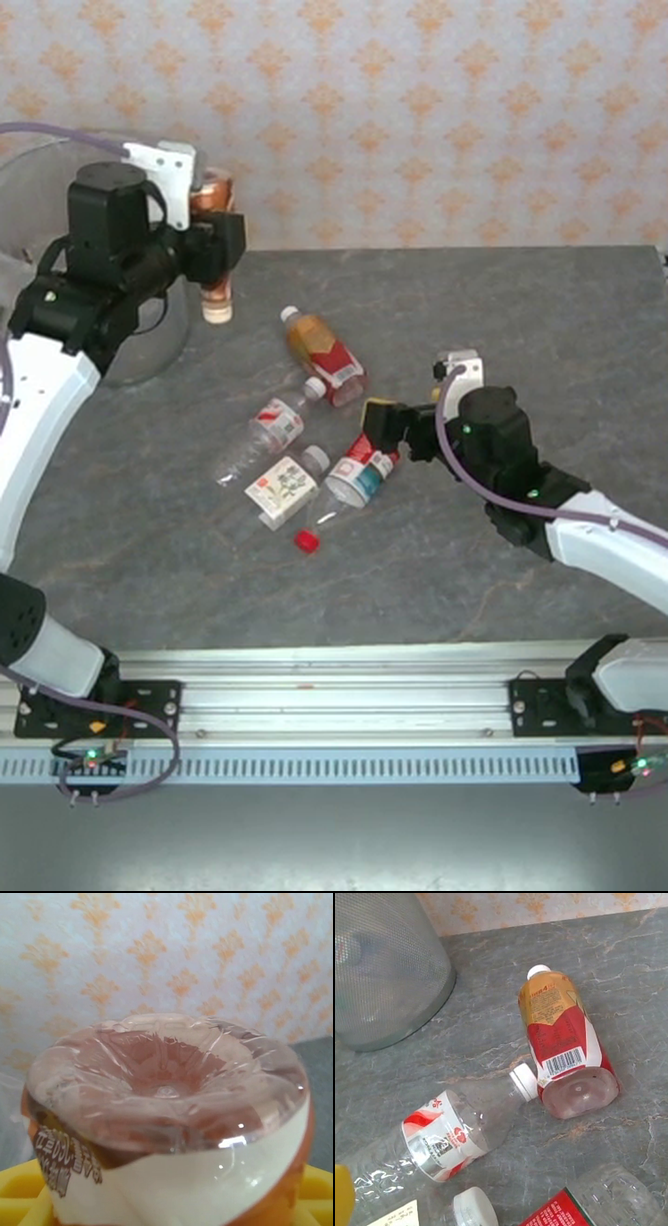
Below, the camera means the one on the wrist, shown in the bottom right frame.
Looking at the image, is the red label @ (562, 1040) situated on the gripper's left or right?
right
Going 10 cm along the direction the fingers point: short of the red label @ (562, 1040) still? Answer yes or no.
yes
